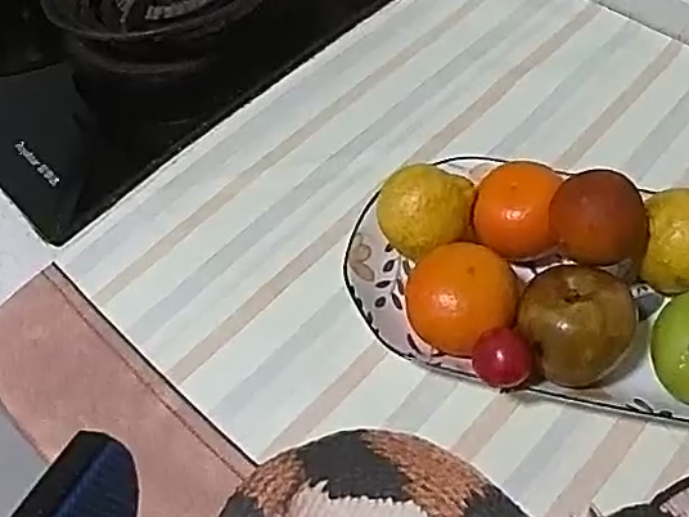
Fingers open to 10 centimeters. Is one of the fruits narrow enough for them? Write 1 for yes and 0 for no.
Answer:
1
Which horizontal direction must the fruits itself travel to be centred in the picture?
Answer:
Left
